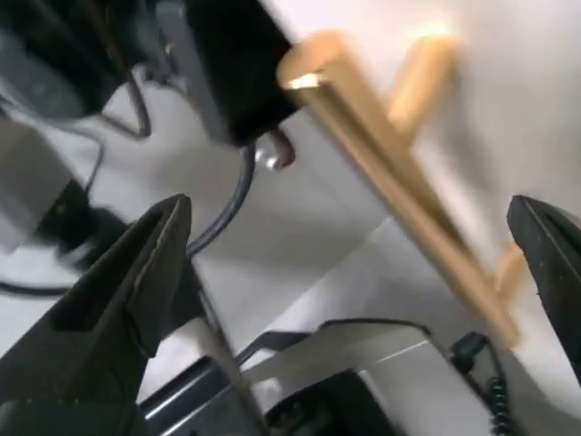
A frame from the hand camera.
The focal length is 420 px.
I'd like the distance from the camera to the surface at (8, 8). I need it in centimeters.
Approximately 24.3 cm

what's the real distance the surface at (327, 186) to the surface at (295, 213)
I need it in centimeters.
Approximately 8.0 cm

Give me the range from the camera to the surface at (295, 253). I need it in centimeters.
Approximately 86.2 cm

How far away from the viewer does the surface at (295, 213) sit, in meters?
Approximately 0.807 m

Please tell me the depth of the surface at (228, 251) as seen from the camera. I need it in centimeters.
Approximately 80.1 cm

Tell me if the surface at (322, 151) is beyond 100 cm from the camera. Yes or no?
No

